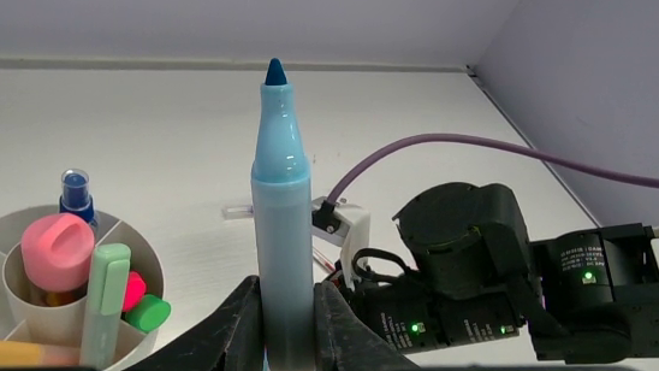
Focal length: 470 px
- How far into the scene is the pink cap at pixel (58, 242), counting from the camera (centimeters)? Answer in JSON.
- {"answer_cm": 27.9}
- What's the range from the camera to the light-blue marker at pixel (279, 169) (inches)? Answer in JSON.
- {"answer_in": 4.2}
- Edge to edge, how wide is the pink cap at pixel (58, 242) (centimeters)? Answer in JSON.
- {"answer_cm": 3.9}
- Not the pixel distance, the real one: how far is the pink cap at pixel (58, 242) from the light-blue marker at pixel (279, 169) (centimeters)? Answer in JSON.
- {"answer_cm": 22.4}
